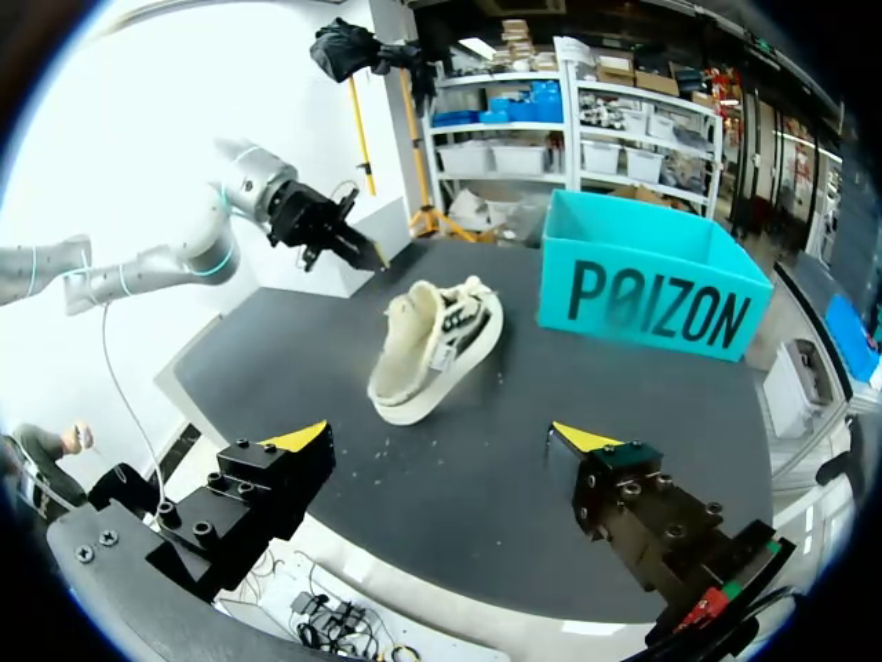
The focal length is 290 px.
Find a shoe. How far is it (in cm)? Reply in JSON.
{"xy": [434, 346], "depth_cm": 34.2}
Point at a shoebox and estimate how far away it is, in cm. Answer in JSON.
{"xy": [648, 283], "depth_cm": 32.5}
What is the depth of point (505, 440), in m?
0.314
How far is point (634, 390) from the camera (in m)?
0.329
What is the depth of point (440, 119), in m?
2.006
